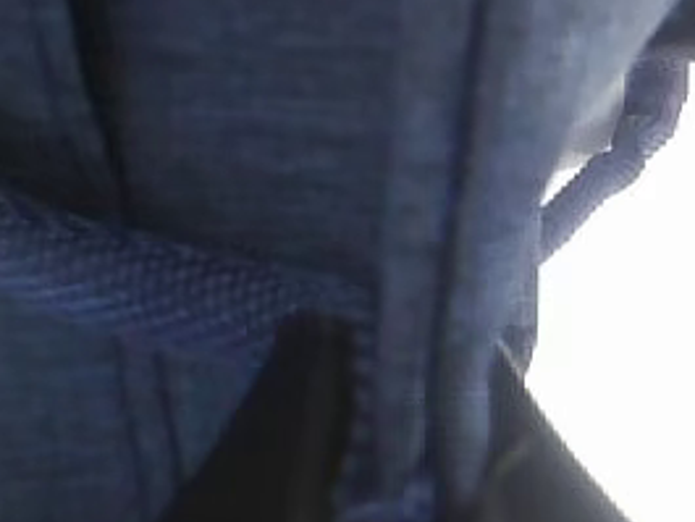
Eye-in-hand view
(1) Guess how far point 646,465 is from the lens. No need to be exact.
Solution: 40 centimetres
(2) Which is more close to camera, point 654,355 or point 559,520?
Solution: Point 559,520
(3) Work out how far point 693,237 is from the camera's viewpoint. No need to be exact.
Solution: 38 centimetres
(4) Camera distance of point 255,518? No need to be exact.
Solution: 9 centimetres
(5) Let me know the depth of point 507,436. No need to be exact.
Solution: 9 centimetres
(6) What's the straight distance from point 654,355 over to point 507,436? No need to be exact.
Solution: 31 centimetres
